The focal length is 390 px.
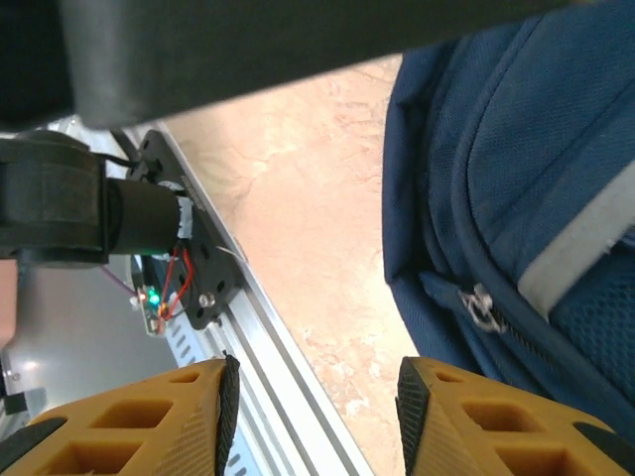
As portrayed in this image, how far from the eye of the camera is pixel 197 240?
32.6 centimetres

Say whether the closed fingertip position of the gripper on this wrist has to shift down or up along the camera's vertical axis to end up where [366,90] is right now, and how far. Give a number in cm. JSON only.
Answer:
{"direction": "up", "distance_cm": 12.7}

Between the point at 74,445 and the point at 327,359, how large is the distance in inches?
8.04

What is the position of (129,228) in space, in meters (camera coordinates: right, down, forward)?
(-0.141, -0.006, 0.285)

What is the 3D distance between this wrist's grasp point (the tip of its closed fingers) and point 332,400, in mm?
170

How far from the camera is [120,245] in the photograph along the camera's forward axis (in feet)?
0.94

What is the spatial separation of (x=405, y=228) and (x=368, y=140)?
2.98 inches

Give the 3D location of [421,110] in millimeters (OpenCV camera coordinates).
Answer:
(49, -61, 186)

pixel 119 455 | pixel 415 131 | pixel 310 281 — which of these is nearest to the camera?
pixel 119 455

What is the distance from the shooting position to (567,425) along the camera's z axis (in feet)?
0.20

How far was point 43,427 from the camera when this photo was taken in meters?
0.06

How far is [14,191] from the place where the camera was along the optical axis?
229 mm

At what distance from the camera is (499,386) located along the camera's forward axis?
0.248ft

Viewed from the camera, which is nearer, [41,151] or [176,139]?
[41,151]

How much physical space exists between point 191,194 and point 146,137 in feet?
0.34

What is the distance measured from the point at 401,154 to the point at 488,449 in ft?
0.49

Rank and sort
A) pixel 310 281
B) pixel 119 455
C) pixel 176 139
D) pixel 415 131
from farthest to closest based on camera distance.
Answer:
1. pixel 176 139
2. pixel 310 281
3. pixel 415 131
4. pixel 119 455

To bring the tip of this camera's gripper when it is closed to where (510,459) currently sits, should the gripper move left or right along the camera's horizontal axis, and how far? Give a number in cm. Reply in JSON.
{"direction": "right", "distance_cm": 2.9}

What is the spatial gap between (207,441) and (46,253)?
0.23 metres

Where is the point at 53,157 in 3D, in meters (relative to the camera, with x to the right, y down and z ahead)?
(-0.168, -0.050, 0.241)

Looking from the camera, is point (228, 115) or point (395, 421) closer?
point (395, 421)

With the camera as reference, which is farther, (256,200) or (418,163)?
(256,200)

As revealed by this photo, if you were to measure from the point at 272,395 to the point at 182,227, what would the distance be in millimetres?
154

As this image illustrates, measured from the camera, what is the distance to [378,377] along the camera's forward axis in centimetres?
22.9

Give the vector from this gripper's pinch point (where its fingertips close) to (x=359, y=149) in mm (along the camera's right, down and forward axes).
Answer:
(24, -91, 150)

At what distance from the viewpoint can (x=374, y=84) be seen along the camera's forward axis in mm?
239

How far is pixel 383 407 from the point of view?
0.23m
